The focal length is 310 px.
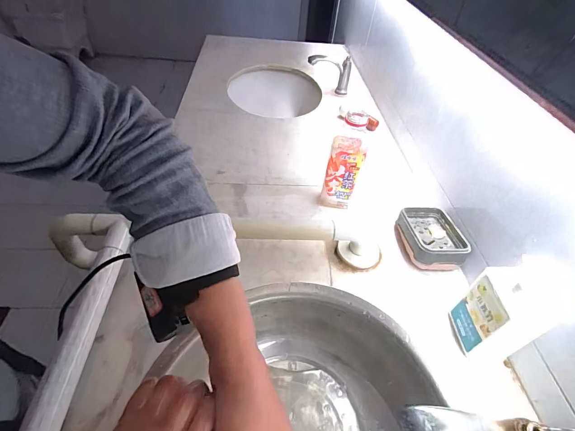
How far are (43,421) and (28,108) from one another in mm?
306

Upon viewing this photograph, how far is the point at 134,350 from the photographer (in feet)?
1.417

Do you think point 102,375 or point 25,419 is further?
point 102,375

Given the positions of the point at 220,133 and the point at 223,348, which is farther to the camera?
the point at 220,133

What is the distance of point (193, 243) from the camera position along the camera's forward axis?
0.235 metres

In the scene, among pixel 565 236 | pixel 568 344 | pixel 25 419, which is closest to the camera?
pixel 25 419

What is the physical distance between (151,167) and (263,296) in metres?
0.212

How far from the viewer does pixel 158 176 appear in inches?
9.39

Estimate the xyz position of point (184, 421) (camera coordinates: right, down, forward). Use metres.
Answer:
(-0.075, 0.150, 0.230)

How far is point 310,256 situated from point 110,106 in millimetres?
411

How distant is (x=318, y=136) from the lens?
33.78 inches

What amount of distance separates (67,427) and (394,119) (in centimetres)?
89.4

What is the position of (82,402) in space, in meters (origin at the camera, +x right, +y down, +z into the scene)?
(-0.255, 0.232, 0.391)

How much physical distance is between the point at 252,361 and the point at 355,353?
0.243 m

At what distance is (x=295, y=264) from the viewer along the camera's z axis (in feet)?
1.833

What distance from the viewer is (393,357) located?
42.0cm

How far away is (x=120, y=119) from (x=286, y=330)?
34.4cm

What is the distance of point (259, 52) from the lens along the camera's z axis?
4.261ft

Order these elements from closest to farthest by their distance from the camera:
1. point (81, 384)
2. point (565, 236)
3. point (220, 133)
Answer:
1. point (81, 384)
2. point (565, 236)
3. point (220, 133)

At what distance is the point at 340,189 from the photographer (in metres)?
0.617

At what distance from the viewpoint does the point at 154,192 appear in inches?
9.32

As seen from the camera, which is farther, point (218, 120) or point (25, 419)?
point (218, 120)

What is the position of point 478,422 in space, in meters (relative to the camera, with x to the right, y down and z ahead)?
(0.188, 0.204, 0.310)
